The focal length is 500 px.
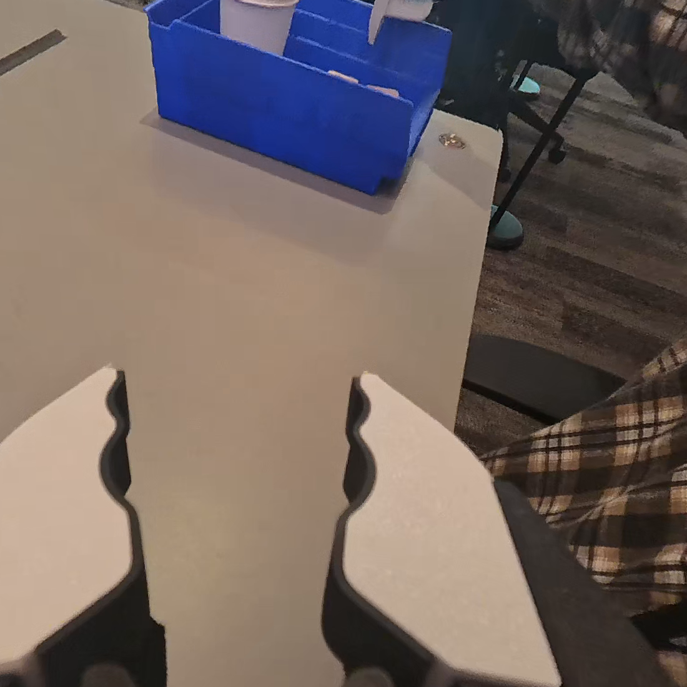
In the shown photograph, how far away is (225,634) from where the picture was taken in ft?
0.822

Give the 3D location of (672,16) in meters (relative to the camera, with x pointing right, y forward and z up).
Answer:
(0.227, 0.461, 0.230)

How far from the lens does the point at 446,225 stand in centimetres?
59.1

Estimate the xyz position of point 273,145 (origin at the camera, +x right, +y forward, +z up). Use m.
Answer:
(-0.084, 0.578, 0.210)

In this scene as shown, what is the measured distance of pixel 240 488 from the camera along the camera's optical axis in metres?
0.312

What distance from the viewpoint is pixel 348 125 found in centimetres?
54.0

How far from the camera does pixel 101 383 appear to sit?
106 mm

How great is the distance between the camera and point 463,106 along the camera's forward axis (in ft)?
8.099

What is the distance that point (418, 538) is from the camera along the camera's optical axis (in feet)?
0.259

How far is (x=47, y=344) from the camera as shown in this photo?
0.339 meters

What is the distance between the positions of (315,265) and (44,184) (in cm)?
26.9

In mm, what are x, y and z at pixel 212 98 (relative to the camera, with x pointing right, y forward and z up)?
(-146, 555, 254)

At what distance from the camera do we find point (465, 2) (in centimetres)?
211.4
